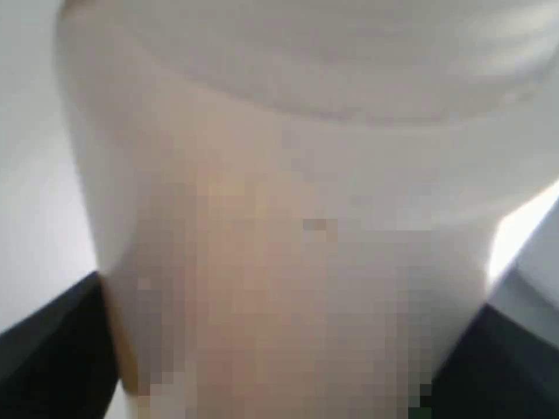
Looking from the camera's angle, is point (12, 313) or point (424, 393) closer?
point (424, 393)

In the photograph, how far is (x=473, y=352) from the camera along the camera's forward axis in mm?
91

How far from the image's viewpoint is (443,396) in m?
0.103

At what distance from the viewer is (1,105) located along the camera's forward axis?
234mm

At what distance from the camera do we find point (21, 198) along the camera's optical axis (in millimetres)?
255

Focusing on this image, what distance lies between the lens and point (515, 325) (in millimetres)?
93

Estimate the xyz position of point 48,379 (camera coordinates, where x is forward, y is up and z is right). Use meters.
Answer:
(0.081, -0.026, -0.036)

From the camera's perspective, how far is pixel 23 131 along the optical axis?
247mm

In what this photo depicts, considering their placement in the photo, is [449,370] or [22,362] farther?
[449,370]

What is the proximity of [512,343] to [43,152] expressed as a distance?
0.785ft

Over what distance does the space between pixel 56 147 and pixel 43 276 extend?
0.232 feet

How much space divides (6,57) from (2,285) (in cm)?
11.0

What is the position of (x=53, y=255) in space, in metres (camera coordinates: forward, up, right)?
(0.281, -0.025, -0.123)

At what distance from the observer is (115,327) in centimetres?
11.1

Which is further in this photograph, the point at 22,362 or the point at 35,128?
the point at 35,128

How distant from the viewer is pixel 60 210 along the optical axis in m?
0.278

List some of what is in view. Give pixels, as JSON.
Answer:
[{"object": "bottle", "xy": [286, 232]}]

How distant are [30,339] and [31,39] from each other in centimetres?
20.1
